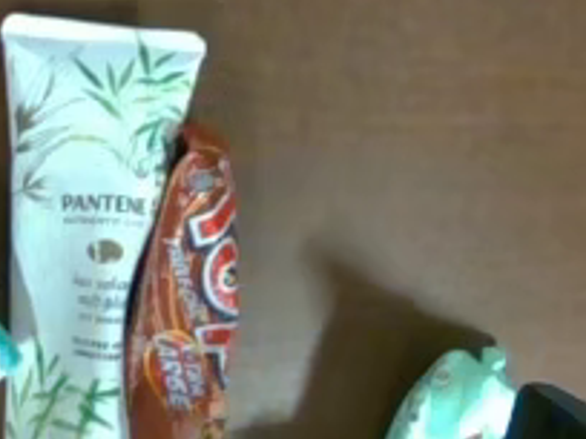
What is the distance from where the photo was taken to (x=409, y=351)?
0.452 m

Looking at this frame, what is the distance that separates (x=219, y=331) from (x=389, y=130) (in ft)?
0.416

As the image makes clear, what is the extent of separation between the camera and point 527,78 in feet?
1.549

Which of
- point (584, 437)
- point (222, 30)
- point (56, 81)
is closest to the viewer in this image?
point (584, 437)

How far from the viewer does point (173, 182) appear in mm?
342

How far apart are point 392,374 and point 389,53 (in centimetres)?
14.3

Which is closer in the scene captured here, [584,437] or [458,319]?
[584,437]

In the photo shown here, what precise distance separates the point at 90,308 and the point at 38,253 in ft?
0.088

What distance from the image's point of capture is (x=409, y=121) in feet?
1.439

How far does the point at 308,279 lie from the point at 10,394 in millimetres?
144

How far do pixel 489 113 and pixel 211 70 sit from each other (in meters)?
0.144

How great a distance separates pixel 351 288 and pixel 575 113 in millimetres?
147

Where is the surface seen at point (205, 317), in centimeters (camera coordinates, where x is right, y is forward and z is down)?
(-3.4, 36.1, 3.7)

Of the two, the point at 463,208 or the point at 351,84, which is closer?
the point at 351,84

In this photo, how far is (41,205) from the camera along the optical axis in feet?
1.063

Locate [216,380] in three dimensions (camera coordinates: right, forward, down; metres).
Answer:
(-0.031, 0.373, 0.062)

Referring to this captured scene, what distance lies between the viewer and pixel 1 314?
0.346 metres

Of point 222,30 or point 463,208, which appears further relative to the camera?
point 463,208

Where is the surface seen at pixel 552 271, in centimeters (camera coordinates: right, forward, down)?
(11.8, 49.2, 2.3)

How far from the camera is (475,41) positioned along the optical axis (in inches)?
17.86

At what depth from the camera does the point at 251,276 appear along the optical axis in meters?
0.404

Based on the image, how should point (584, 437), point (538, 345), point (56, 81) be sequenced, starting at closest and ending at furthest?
point (584, 437), point (56, 81), point (538, 345)

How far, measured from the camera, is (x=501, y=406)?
41.7cm
